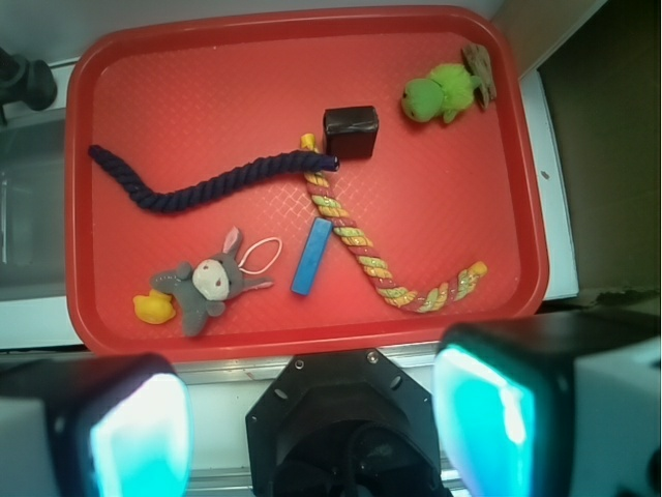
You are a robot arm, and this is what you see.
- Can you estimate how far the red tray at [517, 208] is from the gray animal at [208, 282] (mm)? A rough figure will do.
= 275
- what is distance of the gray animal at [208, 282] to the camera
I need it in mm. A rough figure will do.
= 266
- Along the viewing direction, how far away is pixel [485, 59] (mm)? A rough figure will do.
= 300
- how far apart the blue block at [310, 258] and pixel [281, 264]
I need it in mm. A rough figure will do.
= 31
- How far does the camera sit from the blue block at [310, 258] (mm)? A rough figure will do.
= 277
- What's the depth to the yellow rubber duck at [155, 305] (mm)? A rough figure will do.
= 275
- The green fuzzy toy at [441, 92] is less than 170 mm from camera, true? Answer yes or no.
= no
